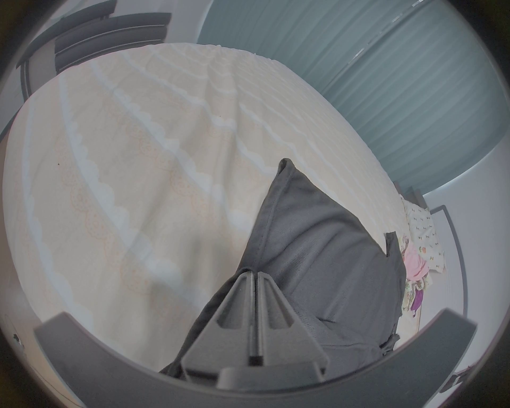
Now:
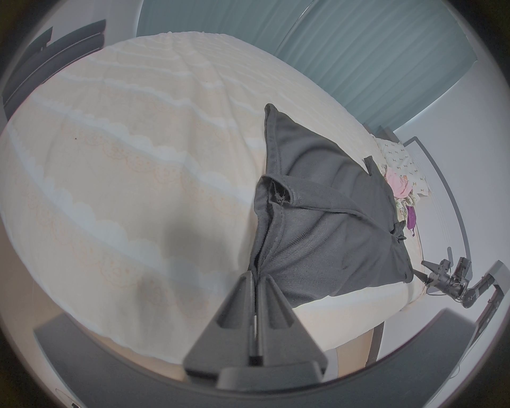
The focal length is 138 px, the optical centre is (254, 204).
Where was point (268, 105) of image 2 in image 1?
[284, 160]
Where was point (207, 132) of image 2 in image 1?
[180, 198]
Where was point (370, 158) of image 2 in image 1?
[393, 233]
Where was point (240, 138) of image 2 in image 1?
[220, 214]
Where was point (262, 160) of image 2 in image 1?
[239, 250]
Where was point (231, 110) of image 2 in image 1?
[228, 166]
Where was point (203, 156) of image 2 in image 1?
[161, 235]
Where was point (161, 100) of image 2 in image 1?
[151, 135]
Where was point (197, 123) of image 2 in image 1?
[174, 181]
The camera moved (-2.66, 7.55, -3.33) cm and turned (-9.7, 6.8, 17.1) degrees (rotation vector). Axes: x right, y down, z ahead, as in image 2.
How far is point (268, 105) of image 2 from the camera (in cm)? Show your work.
Same point in image 1: (284, 160)
Lens distortion: too large to triangulate
Depth ~ 20.3 cm
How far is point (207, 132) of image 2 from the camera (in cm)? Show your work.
Same point in image 1: (180, 198)
Lens distortion: too large to triangulate
Depth ~ 13.4 cm
